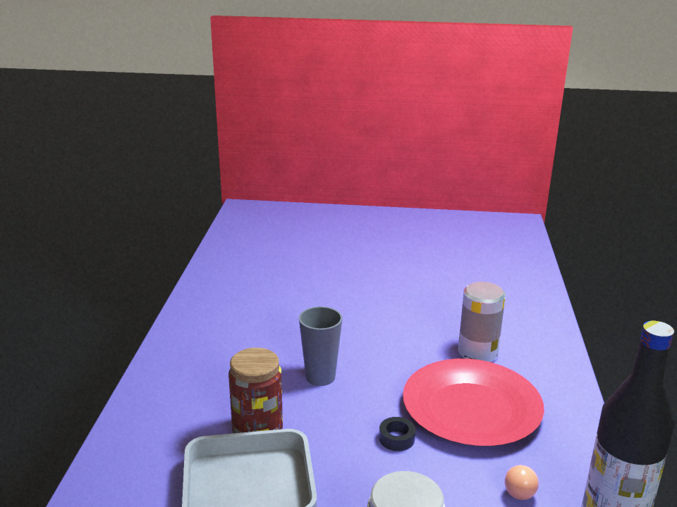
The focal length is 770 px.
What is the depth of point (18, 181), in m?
3.659
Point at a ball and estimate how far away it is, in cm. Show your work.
Location: (521, 482)
Edge pixels: (504, 482), (538, 482)
Apparent size = 538 - 504 = 34 px
True size ~ 4.2 cm
Depth = focal length * true size / apparent size = 770 * 4.2 / 34 = 95.1 cm
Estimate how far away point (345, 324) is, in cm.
135.9
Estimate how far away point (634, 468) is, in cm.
83.6
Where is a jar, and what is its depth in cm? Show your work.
Location: (255, 391)
Edge pixels: (253, 348), (258, 430)
Apparent size = sqrt((258 - 253)**2 + (430 - 348)**2) = 82 px
True size ~ 11.3 cm
Depth = focal length * true size / apparent size = 770 * 11.3 / 82 = 106.1 cm
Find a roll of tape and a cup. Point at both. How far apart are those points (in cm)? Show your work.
Roll of tape: pixel (397, 440), depth ~ 105.9 cm
Cup: pixel (320, 343), depth ~ 115.3 cm
Offset in the image plane ~ 16.4 cm
Depth offset = 115.3 - 105.9 = 9.4 cm
Straight-line distance = sqrt(offset in the image plane**2 + depth offset**2) = sqrt(16.4**2 + 9.4**2) = 18.9 cm
